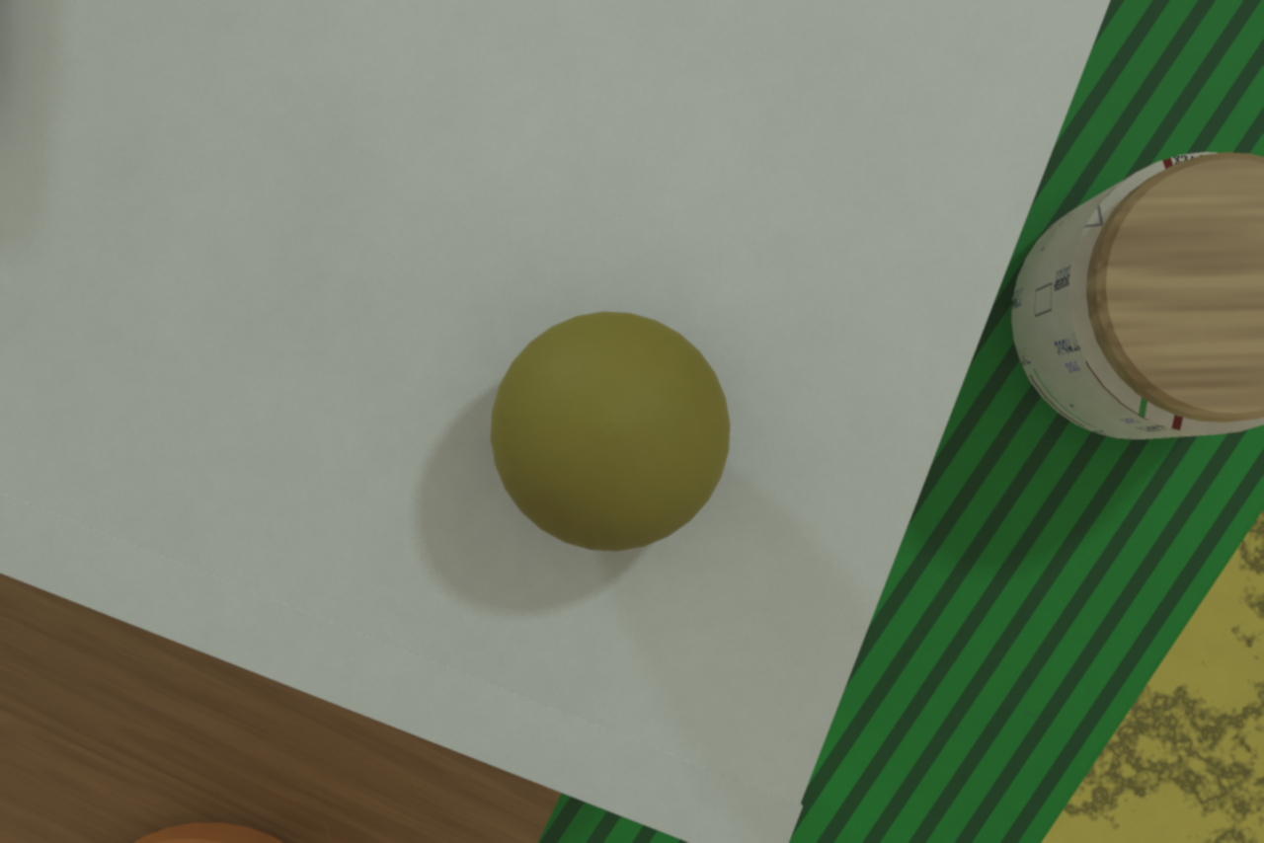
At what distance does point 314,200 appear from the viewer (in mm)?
353

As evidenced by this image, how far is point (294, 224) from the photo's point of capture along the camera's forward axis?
353 mm

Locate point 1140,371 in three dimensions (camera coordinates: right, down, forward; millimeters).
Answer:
(128, -13, 502)

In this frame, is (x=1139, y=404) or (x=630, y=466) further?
(x=1139, y=404)

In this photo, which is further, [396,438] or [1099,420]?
[1099,420]

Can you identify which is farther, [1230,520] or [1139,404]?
[1230,520]

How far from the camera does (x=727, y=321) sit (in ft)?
1.157

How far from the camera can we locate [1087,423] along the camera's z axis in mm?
587

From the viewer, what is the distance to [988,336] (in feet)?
1.991

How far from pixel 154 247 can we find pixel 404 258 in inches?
1.74

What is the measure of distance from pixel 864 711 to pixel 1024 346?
0.120 metres

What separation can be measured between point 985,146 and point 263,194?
0.420 ft

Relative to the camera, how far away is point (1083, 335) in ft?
1.708

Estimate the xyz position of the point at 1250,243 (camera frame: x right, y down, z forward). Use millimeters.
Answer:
(156, -45, 503)

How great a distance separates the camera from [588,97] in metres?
0.354

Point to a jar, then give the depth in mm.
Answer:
[1152, 302], 502 mm

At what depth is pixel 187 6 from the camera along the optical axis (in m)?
0.354

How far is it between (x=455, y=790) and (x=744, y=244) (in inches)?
11.69
